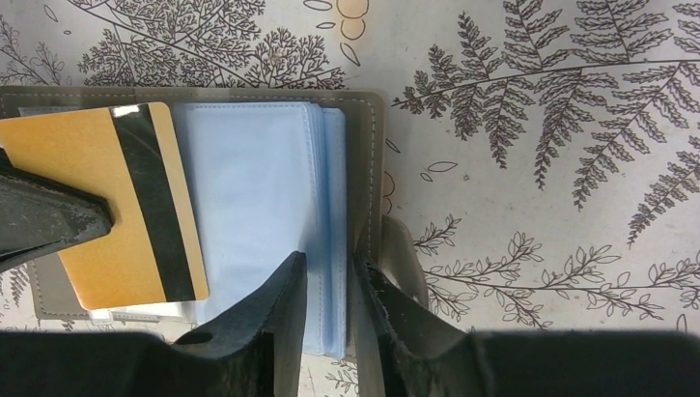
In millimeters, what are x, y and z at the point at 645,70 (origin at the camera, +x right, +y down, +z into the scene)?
(80, -35, 117)

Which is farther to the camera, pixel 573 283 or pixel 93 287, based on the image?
pixel 93 287

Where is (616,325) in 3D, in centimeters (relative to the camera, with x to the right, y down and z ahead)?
(8.5, 4.0, 13.5)

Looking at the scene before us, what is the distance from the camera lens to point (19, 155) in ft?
0.44

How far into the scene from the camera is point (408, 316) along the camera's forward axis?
3.40 inches

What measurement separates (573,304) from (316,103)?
0.11 m

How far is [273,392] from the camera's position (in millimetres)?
66

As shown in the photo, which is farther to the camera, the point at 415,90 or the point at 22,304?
the point at 22,304

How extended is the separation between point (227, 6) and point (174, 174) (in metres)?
0.06

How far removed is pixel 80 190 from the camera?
0.15 meters

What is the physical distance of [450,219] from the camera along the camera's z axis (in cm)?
14.3

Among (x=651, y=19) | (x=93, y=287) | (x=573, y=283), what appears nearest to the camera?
(x=651, y=19)

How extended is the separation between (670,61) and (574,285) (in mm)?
69

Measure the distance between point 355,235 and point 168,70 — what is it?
0.10m

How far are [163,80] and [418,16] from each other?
0.10 metres

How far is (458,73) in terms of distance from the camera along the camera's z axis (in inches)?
5.17

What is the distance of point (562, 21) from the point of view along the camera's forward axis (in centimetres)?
12.0

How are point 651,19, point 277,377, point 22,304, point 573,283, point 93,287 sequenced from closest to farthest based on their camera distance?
1. point 277,377
2. point 651,19
3. point 573,283
4. point 93,287
5. point 22,304

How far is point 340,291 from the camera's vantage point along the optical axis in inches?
6.14

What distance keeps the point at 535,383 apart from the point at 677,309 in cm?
13.1

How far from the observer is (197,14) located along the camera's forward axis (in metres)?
0.15

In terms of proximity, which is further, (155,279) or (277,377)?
(155,279)

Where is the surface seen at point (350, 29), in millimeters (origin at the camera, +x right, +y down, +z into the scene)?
(0, -55, 138)
